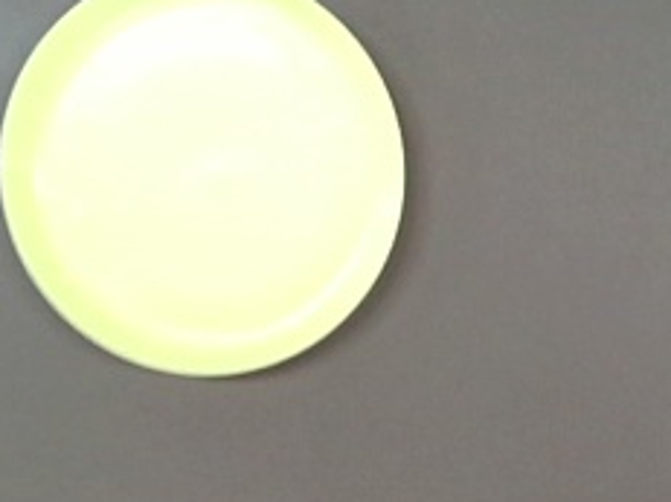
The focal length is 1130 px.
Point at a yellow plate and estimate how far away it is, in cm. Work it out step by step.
Location: (204, 163)
Opposite edges: (1, 169), (402, 169)
Size in the image = 402 - 1 = 401 px
Real size ≈ 18.5 cm
Distance from the camera = focal length × real size / size in the image = 1130 × 18.5 / 401 = 52.1 cm
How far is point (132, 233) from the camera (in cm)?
52.9
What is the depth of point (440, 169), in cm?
53.1
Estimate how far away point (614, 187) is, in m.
0.53
